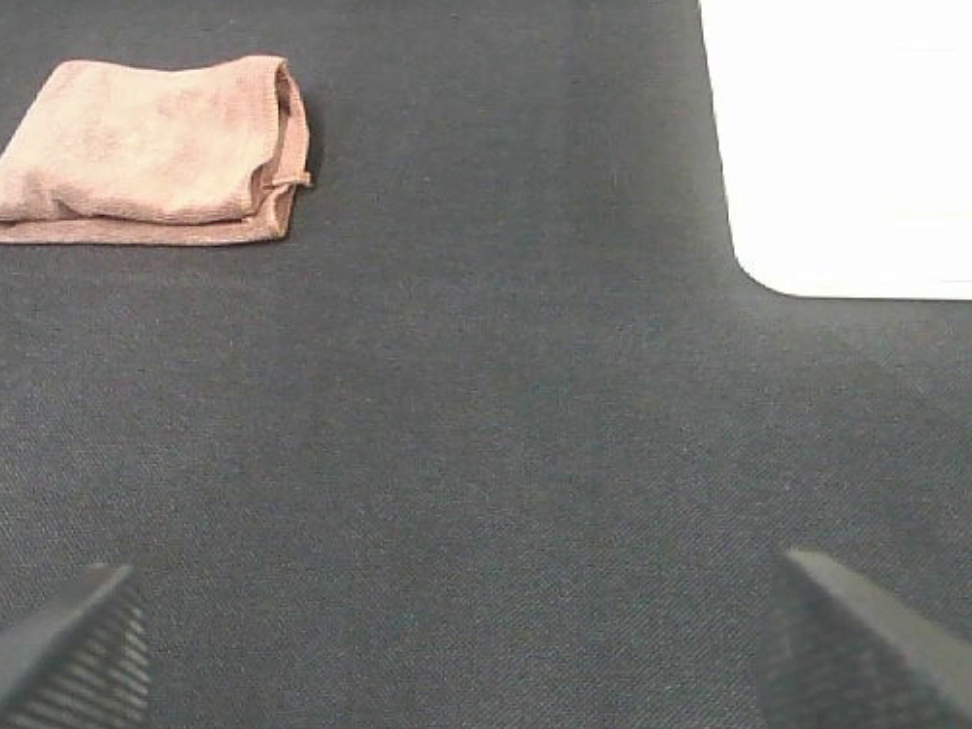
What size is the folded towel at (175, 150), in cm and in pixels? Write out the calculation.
Actual span ≈ 16.5 cm
Endpoints: (4, 150), (306, 150)
Apparent span = 306 − 4 = 302 px
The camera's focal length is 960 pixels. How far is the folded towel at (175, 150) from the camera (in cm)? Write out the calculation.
Distance = focal length × actual span / apparent span = 960 × 16.5 / 302 = 52.5 cm
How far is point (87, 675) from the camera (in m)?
0.10
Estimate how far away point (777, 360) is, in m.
0.45
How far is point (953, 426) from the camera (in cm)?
42.2
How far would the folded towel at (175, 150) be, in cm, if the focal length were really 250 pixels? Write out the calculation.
Distance = focal length × actual span / apparent span = 250 × 16.5 / 302 = 13.7 cm
